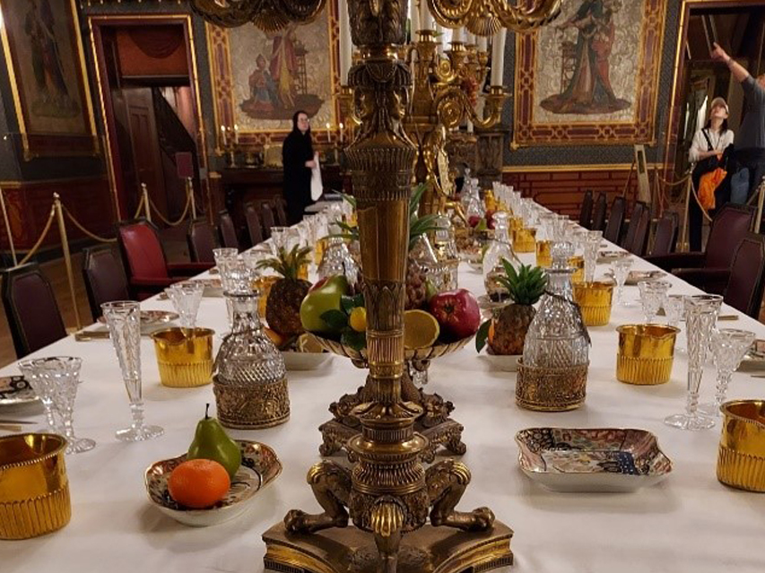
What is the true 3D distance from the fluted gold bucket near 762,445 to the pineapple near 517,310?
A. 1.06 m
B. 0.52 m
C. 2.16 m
B.

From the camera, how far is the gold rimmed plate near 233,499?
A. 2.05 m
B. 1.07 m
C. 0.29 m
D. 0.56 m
B.

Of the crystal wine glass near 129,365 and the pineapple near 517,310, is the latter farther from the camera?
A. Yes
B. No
A.

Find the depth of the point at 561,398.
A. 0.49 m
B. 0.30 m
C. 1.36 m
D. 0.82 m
C.

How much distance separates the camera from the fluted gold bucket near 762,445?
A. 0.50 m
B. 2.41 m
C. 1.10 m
C.

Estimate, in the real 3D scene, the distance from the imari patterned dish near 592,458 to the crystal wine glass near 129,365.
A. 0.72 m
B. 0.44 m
A.

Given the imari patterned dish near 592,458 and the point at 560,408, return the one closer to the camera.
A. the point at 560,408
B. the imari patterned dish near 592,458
B.

